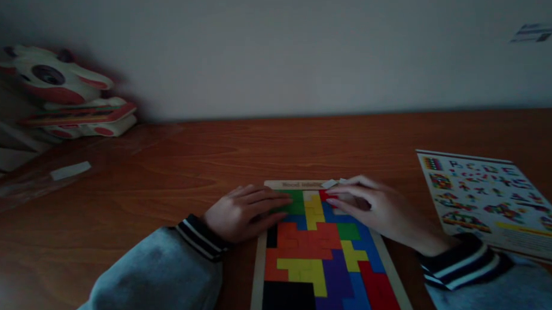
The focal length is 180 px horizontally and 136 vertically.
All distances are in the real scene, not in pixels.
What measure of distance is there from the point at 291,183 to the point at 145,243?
24.4cm

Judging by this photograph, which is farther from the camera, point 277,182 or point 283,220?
point 277,182

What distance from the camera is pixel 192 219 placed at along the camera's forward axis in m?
0.282

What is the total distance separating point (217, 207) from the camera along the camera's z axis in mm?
274

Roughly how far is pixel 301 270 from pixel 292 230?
0.061 m

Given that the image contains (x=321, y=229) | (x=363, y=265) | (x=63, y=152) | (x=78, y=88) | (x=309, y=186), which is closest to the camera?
(x=363, y=265)

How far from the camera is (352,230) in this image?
11.53 inches

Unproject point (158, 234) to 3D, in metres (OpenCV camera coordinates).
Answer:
(-0.152, 0.135, 0.247)

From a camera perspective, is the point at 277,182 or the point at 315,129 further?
the point at 315,129

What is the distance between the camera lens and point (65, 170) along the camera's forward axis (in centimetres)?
45.2

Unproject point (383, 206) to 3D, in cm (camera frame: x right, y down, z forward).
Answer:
(14.1, 8.8, 25.4)

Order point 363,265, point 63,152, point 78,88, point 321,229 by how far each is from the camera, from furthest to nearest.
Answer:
point 63,152, point 78,88, point 321,229, point 363,265

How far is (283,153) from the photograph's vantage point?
0.438m

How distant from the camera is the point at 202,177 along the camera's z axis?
397mm

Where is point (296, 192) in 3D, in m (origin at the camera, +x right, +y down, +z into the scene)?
(0.039, 0.092, 0.353)

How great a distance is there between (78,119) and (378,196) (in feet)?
2.497

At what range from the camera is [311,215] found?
1.029 feet

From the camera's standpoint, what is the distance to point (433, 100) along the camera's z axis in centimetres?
58.3

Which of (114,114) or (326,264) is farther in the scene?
(114,114)

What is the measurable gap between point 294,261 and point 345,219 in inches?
4.33

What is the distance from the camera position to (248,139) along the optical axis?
19.46 inches

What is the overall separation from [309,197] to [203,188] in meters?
0.208

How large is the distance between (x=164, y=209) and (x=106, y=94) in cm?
52.2
